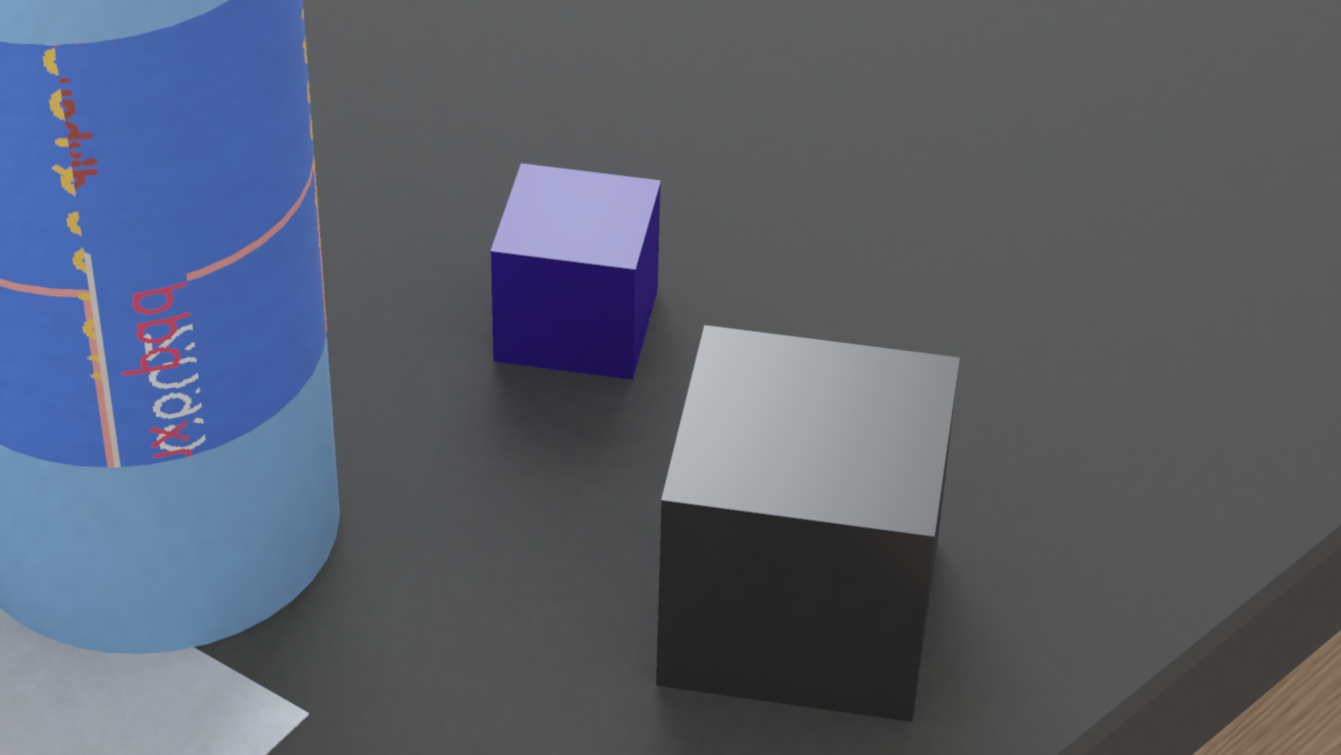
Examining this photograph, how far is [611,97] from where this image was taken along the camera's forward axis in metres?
0.562

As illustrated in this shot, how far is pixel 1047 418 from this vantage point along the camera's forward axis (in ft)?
1.623

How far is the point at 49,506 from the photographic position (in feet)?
1.407

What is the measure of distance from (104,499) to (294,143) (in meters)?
0.062

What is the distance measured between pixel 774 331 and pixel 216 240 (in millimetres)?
136

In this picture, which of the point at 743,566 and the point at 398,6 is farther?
the point at 398,6

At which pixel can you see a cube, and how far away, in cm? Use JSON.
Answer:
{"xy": [804, 522], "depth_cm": 41.8}

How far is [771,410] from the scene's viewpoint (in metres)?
0.435

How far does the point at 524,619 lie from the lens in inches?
17.95

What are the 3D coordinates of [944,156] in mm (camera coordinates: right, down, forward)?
(53, -42, 550)

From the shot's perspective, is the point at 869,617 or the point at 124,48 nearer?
the point at 124,48

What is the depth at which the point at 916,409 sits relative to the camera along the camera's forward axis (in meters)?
0.436

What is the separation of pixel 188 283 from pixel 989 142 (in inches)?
7.91

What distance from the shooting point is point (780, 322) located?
20.16 inches

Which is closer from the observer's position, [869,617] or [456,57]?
[869,617]

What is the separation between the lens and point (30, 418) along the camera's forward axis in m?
0.417

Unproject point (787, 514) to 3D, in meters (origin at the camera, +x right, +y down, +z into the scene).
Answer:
(0.017, 0.020, 0.418)
